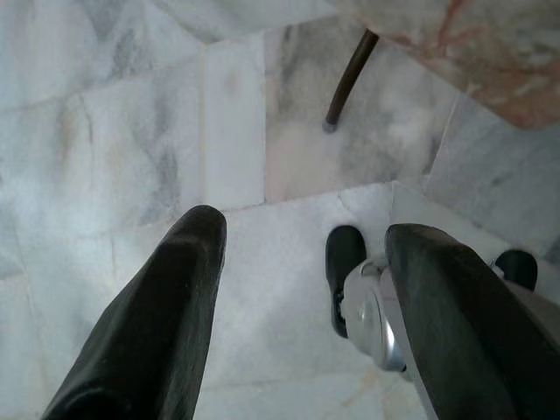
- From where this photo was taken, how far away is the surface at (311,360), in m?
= 0.645
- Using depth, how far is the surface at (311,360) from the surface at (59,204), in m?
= 0.571
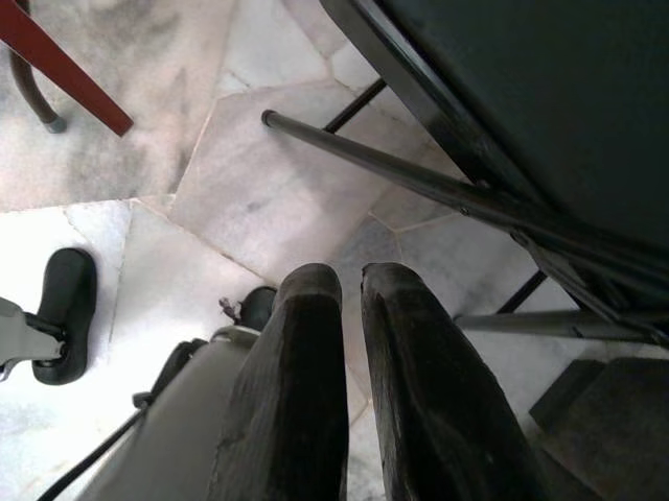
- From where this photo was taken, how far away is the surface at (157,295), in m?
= 0.632
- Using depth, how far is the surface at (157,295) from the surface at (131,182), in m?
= 0.174
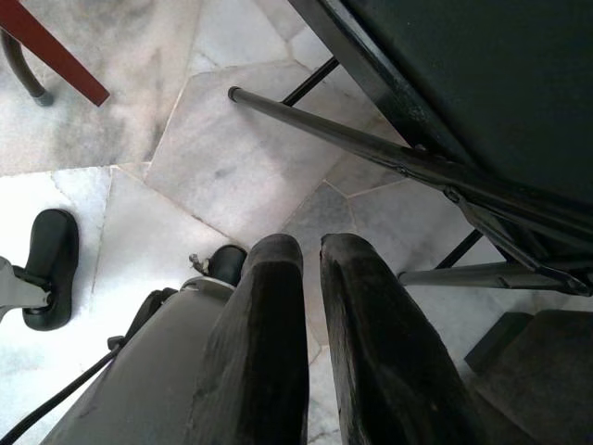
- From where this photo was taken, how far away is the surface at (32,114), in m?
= 0.608
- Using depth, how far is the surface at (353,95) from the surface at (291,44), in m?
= 0.138
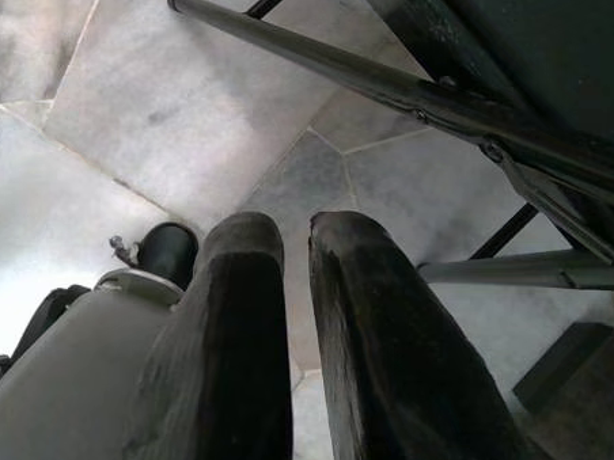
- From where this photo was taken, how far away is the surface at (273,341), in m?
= 0.066
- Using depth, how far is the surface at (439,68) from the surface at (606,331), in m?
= 0.523
